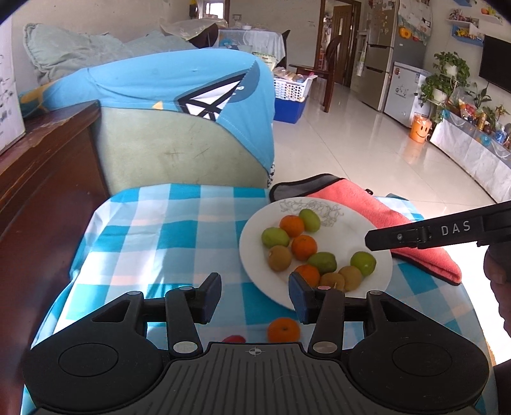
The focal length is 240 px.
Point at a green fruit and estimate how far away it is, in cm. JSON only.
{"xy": [274, 237], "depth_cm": 29.5}
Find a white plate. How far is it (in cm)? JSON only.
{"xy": [343, 231], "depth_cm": 33.5}
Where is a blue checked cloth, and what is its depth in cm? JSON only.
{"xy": [155, 239], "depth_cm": 31.6}
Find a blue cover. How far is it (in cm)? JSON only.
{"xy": [226, 87], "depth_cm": 31.3}
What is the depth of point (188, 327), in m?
0.070
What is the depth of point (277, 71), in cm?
148.1
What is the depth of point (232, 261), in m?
0.295
